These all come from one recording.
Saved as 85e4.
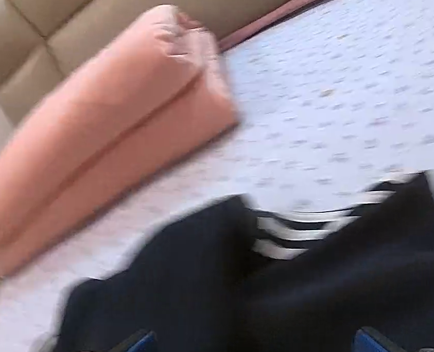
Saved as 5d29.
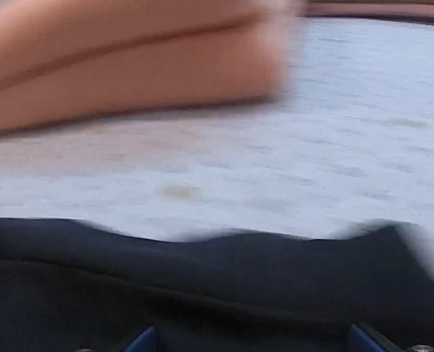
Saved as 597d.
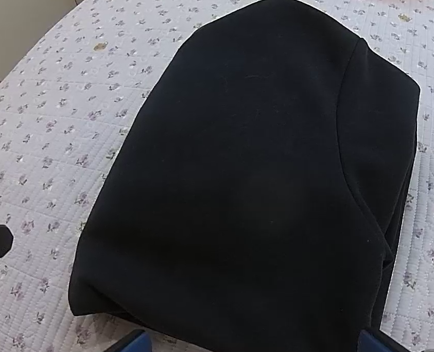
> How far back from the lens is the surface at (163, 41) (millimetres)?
502 mm.
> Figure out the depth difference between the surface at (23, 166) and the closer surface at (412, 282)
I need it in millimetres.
134 mm.
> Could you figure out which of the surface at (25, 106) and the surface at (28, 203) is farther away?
The surface at (25, 106).
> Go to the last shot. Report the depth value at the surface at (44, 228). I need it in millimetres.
342 mm.
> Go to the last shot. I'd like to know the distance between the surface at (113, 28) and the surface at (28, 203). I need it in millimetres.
315 mm.
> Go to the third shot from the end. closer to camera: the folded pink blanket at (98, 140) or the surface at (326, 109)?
The surface at (326, 109).
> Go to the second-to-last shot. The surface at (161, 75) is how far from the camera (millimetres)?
434 mm.
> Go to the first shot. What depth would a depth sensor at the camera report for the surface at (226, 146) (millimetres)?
532 mm.
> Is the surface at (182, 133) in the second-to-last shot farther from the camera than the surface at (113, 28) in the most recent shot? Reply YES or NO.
NO.
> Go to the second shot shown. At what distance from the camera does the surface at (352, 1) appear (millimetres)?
764 mm.
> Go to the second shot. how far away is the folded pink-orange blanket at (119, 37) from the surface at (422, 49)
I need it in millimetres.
445 mm.
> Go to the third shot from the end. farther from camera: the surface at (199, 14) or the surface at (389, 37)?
The surface at (199, 14).
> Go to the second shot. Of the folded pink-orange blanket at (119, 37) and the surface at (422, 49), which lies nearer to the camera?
The folded pink-orange blanket at (119, 37).
